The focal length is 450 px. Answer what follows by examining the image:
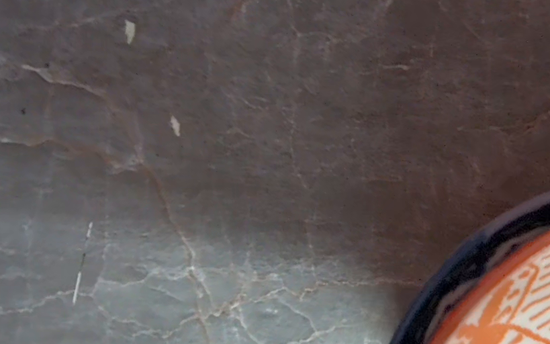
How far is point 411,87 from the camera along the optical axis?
142 mm

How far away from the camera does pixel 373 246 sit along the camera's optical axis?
5.82 inches

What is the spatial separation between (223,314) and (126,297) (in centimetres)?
3.1

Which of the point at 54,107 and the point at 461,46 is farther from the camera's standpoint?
the point at 54,107

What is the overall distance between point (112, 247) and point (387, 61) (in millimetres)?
104

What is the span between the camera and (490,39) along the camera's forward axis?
0.136 m

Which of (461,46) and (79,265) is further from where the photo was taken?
(79,265)

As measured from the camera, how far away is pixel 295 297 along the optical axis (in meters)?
0.154

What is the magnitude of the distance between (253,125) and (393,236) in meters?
0.056

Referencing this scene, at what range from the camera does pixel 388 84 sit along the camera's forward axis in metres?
0.144

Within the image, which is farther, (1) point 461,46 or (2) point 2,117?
(2) point 2,117

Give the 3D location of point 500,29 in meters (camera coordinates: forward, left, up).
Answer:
(0.135, -0.073, 0.044)

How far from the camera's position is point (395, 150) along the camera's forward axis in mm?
144

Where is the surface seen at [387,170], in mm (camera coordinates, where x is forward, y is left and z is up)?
(145, -37, 0)

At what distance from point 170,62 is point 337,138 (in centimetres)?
5.5

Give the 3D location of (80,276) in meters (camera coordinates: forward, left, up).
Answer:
(0.166, 0.058, -0.032)

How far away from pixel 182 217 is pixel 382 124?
7.0 cm

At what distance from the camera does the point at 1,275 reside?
170 millimetres

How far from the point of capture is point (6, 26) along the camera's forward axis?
164 mm

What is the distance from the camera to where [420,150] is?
0.143 m

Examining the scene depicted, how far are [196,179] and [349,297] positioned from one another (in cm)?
6.1
